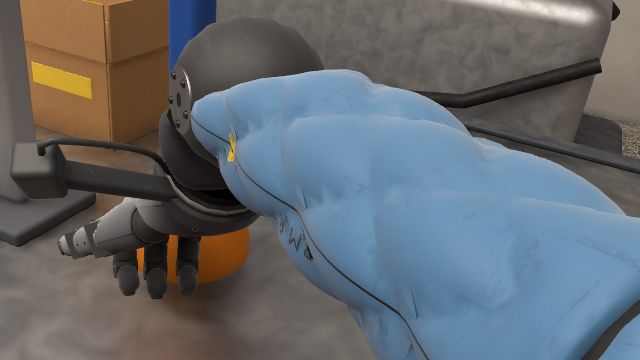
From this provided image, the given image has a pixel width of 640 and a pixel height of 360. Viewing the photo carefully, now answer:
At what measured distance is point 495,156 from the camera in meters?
0.154

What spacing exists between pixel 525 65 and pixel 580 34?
17.6 centimetres

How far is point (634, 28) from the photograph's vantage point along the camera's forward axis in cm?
355.3

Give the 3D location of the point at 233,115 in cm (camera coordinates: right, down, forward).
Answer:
(-3.1, -2.3, 21.5)

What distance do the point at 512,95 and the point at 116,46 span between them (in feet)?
4.568

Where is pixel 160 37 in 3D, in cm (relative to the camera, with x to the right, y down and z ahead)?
(-21.5, -19.2, 81.6)

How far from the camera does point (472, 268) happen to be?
0.125 metres

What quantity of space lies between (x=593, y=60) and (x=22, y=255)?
5.449ft

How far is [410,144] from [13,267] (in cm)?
52.6

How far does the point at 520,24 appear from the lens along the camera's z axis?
5.989ft

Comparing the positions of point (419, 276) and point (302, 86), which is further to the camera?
point (302, 86)

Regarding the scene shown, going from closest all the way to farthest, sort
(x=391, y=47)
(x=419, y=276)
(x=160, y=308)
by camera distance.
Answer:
1. (x=419, y=276)
2. (x=160, y=308)
3. (x=391, y=47)

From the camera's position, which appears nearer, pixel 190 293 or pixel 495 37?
pixel 190 293

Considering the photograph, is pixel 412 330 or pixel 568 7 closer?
pixel 412 330

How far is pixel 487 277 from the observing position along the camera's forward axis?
123 mm

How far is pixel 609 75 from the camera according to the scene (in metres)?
3.706

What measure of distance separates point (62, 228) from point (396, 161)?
1.846 feet

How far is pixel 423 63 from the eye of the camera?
1.997 meters

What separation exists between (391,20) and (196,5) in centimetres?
162.3

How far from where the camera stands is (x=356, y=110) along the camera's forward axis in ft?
0.602

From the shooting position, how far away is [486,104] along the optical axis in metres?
1.962

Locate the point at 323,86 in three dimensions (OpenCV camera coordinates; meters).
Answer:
(0.001, -0.030, 0.193)

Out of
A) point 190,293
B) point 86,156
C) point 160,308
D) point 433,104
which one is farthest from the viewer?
point 86,156
